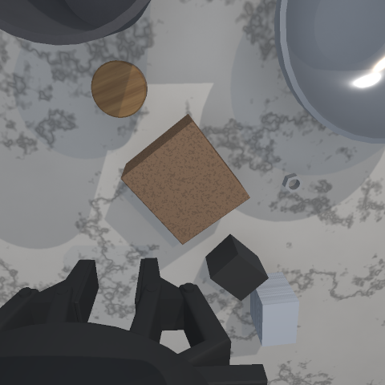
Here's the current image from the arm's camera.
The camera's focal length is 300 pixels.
### Find the distance between the cylinder @ 119,88 and the camera. (in mm)
Around 186 millimetres

### Q: distance between the block @ 235,268 and the bowl @ 361,65? (in mm)
Around 170 millimetres

### Along the viewing direction, how far away is the bowl @ 361,65? (in mm)
Around 211 millimetres

### I need to know: is the surface at 289,148 over 540 millimetres from the camera?
No

### What's farther from the viewpoint: the block @ 235,268 or the surface at 33,110?
The block @ 235,268

